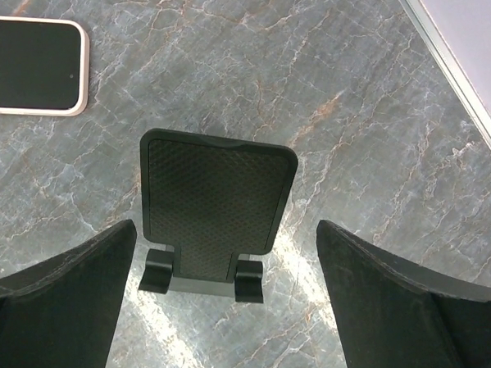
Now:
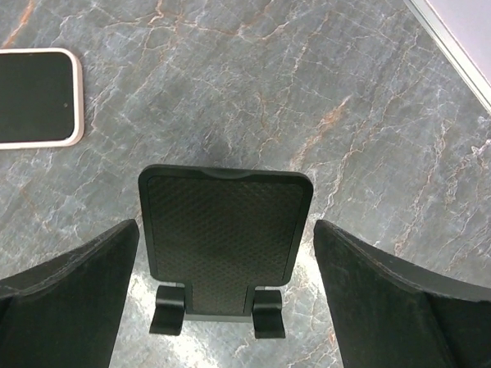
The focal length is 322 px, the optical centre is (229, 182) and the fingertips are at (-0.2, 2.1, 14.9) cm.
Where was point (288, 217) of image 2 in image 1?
[274, 188]
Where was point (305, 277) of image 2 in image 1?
[287, 259]
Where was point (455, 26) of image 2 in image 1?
[449, 36]
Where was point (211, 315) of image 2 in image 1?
[196, 280]
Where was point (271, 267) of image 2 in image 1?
[255, 235]
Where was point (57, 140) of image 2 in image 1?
[61, 109]
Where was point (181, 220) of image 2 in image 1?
[176, 182]
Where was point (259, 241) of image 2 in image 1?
[246, 209]
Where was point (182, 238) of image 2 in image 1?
[176, 201]
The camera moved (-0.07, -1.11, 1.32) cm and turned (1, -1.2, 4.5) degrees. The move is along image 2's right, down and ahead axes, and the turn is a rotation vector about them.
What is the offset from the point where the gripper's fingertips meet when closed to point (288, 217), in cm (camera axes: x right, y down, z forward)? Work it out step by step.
In image 1: (274, 188)
Lens distortion: small
Without the rotation = (274, 188) rotated by (-1, 1.2, -4.5) degrees = (281, 190)
Shift in y = 190 - 217 = -27 px
Pixels from centre = 190 - 182 = 8 px
Depth = (focal length * move down - pixels from centre * move ahead) / shift = (322 * (-1.11) - 8 * 1.32) / (-27) = (-357.42 - 10.56) / (-27) = -367.98 / (-27) = 13.6 cm
Right of the camera = (x - centre x) * depth / focal length = (288 - 229) * 13.6 / 322 = 2.5 cm
Down from the camera = (y - centre y) * depth / focal length = (217 - 182) * 13.6 / 322 = 1.5 cm
From the fingertips = (right, down, depth) - fingertips = (2.5, 1.5, 13.6) - (-0.2, 2.1, 14.9) = (2.7, -0.6, -1.3) cm
Between the fingers? maybe
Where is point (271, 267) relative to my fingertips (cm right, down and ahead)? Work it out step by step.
In image 1: (255, 235)
Lens distortion: small
Without the rotation = (255, 235) rotated by (-1, 1.2, -4.5) degrees = (266, 238)
Shift in y = 238 - 267 = -29 px
Pixels from centre = 238 - 182 = 56 px
Depth = (focal length * move down - pixels from centre * move ahead) / shift = (322 * (-1.11) - 56 * 1.32) / (-29) = (-357.42 - 73.92) / (-29) = -431.34 / (-29) = 14.9 cm
Right of the camera = (x - centre x) * depth / focal length = (271 - 229) * 14.9 / 322 = 1.9 cm
Down from the camera = (y - centre y) * depth / focal length = (267 - 182) * 14.9 / 322 = 3.9 cm
From the fingertips = (right, down, depth) - fingertips = (1.9, 3.9, 14.9) - (-0.2, 2.1, 14.9) = (2.1, 1.8, 0.0) cm
Between the fingers? maybe
